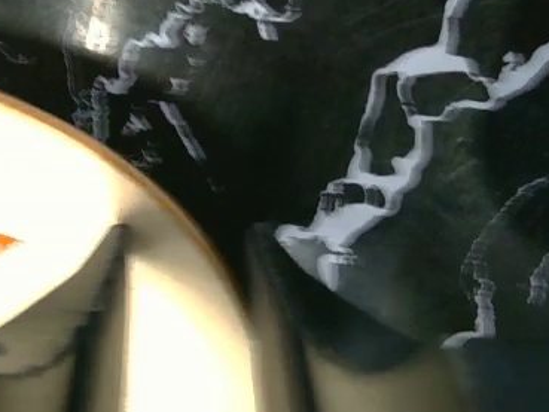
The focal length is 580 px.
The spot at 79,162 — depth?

138 mm.

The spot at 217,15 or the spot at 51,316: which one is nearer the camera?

The spot at 51,316.

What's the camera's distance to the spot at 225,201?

158 mm.

